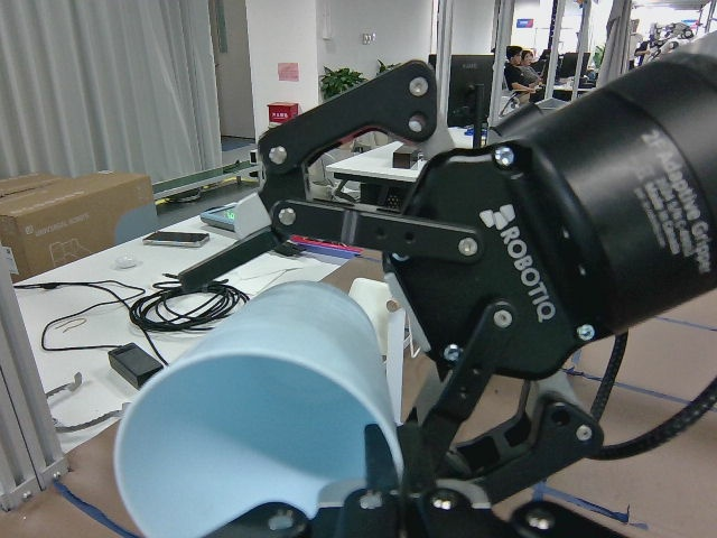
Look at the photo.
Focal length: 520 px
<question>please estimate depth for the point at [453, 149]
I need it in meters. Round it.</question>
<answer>0.16 m</answer>
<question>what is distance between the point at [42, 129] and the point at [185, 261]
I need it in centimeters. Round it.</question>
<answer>277 cm</answer>
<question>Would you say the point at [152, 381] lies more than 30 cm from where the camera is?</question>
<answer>No</answer>
